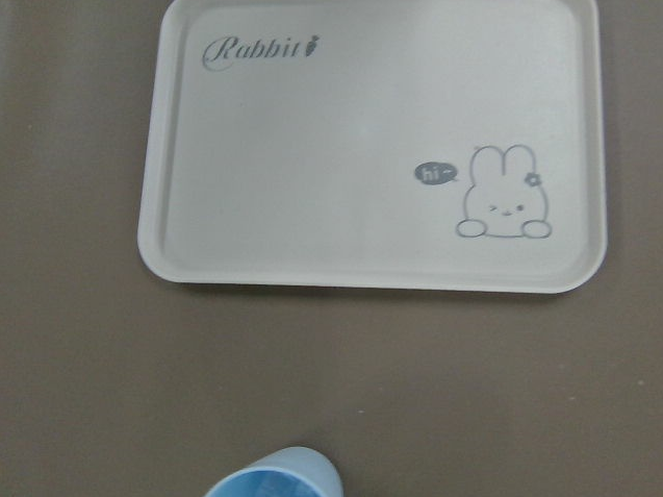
depth to point [416, 331]: 0.31 metres.
farther one between point [46, 17] and point [383, 419]: Point [46, 17].
point [201, 21] observed depth: 0.37 metres.
